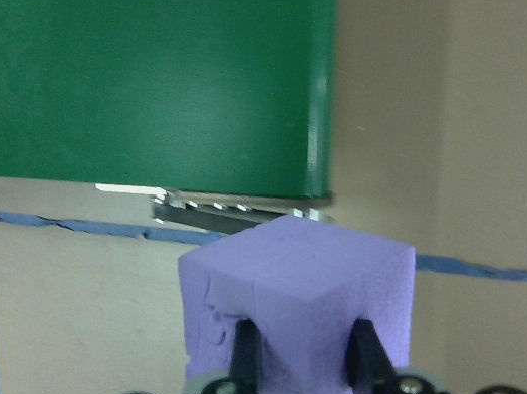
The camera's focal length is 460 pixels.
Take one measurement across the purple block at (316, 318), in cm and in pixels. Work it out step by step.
Physical span ~ 8.2 cm
Edges: (184, 318), (410, 318)
Apparent span = 410 - 184 = 226 px
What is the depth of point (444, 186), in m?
0.27
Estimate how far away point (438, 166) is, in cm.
26.4
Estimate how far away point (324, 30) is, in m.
0.21
